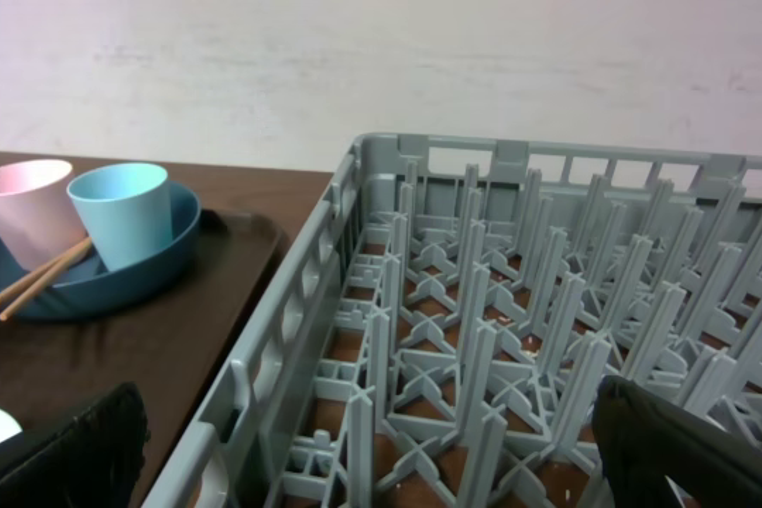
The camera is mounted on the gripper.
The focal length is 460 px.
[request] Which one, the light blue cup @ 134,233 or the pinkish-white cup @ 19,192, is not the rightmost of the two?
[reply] the pinkish-white cup
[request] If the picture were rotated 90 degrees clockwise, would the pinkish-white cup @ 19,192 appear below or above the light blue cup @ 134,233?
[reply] above
